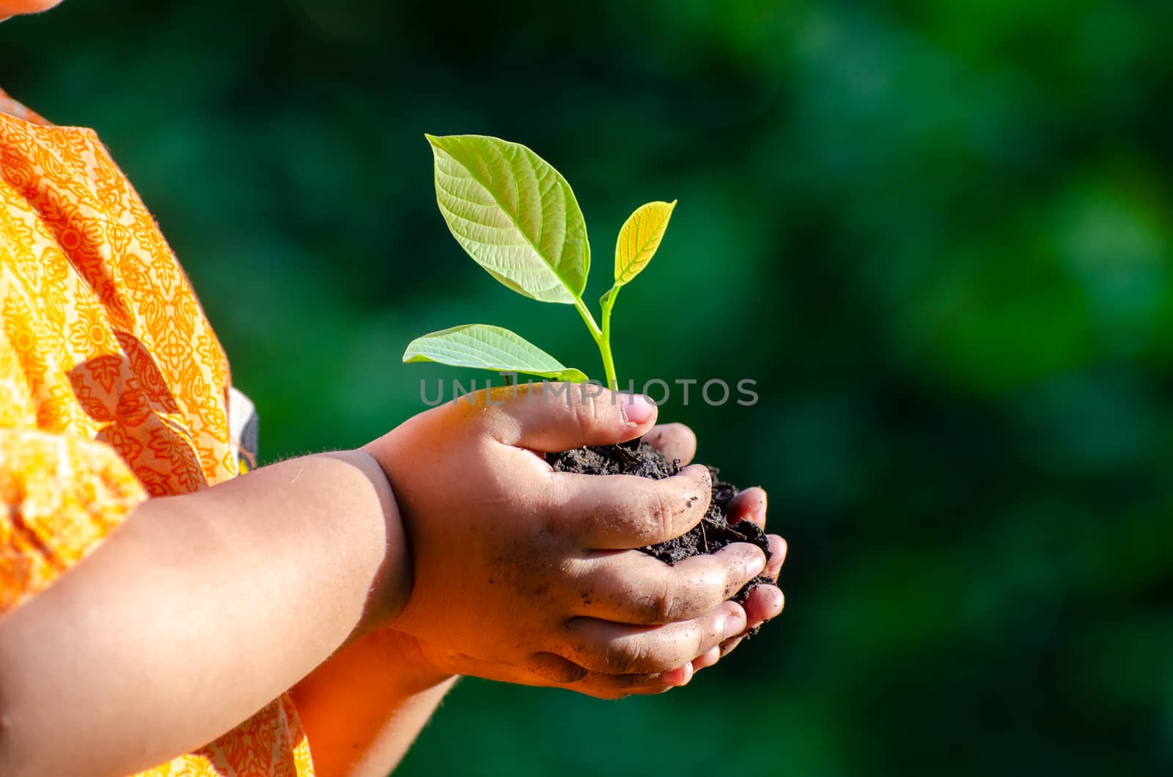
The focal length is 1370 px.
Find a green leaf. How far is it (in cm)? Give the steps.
Location: (488, 352)
Opposite edges: (413, 341), (584, 376)
Size in the image = sqrt((584 - 413)**2 + (376 - 341)**2) = 175 px
Physical size ~ 4.6 cm
Depth = focal length * physical size / size in the image = 1370 * 4.6 / 175 = 36.0 cm
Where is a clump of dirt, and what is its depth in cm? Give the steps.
Location: (660, 470)
Opposite edges: (548, 453), (771, 580)
Size in the image = sqrt((771 - 548)**2 + (580 - 453)**2) = 257 px
Physical size ~ 7.3 cm
Depth = focal length * physical size / size in the image = 1370 * 7.3 / 257 = 38.9 cm
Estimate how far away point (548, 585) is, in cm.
33.9
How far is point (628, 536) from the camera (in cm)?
34.3
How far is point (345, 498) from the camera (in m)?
0.327
